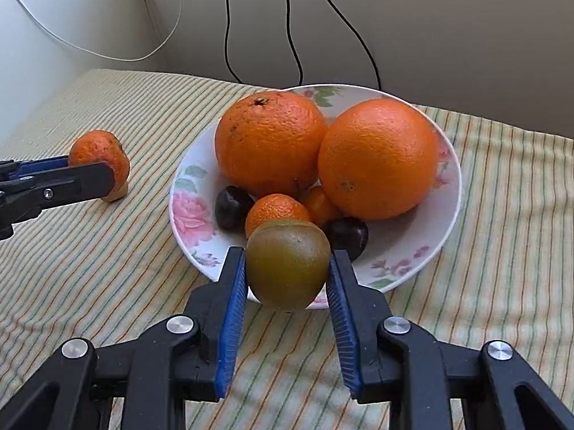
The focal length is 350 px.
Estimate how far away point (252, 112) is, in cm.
20.3
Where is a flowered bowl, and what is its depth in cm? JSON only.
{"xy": [408, 241], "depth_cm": 17.1}
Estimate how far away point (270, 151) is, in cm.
19.2
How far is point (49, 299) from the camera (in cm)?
20.0
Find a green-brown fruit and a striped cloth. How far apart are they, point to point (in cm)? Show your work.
Green-brown fruit: at (288, 253), depth: about 10.9 cm
Striped cloth: at (546, 277), depth: about 15.6 cm
Difference across the image: about 15.8 cm
Depth difference = 15.6 - 10.9 = 4.7 cm
Distance = sqrt(difference across the image^2 + depth difference^2) = sqrt(15.8^2 + 4.7^2) = 16.5 cm
